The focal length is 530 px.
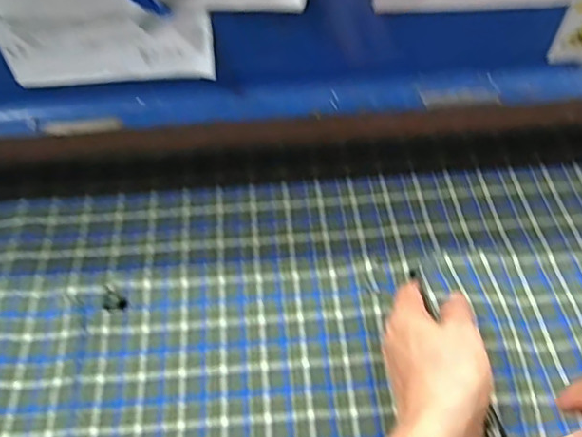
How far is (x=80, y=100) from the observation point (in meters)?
0.43

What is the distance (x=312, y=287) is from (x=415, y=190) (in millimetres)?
145

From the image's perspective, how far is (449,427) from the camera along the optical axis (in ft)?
1.05

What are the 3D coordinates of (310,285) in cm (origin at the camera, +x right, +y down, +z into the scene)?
(1.7, 5.7, 46.1)

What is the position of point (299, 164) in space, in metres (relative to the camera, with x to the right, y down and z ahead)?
(0.008, -0.055, 0.543)

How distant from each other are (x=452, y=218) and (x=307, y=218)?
13.4 centimetres

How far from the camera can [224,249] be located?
0.48m

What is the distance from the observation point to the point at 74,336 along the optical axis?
431 millimetres

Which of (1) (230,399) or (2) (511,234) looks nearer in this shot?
(1) (230,399)

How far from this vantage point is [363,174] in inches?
20.91

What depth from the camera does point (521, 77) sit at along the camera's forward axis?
436 millimetres

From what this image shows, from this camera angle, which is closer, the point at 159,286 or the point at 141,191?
the point at 159,286

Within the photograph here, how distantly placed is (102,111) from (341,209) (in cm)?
23.1

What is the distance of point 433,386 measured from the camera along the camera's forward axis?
1.098ft

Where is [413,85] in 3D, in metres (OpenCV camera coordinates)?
(0.099, -0.108, 0.433)

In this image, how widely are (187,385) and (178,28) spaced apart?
26.9 centimetres

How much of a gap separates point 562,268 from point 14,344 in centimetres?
46.4

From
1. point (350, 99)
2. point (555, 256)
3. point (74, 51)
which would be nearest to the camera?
point (74, 51)

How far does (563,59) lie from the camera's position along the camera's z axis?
432 millimetres

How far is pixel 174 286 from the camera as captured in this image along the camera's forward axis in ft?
1.51

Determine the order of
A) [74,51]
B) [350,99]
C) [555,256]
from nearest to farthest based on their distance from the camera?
[74,51] < [350,99] < [555,256]

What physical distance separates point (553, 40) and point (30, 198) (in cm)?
48.4
